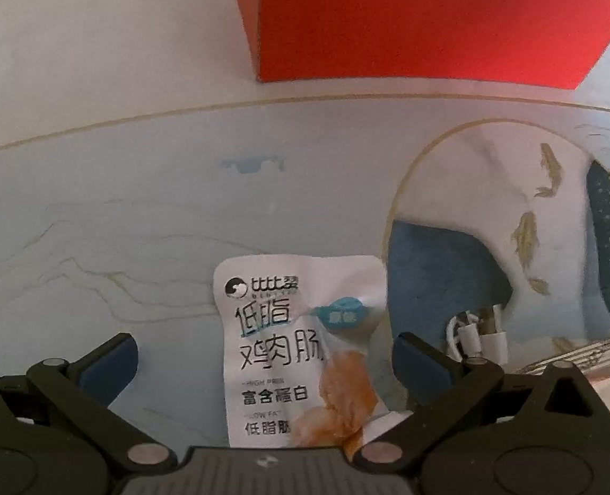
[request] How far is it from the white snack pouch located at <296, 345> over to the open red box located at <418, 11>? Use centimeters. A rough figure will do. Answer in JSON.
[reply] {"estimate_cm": 18}
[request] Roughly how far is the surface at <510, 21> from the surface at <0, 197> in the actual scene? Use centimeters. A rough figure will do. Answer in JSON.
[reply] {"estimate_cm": 32}
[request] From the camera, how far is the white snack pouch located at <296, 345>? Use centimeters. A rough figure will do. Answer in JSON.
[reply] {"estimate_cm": 15}
